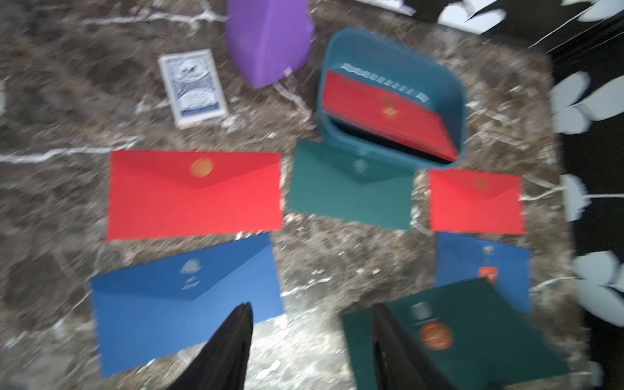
(1) If the white printed card pack were reflected across the gripper in the camera view, which side of the gripper would it end up on, right or left?
Solution: Right.
(2) From the wrist camera's view, if the gripper slides left, is it moving away from or toward the purple pyramid?
Solution: Toward.
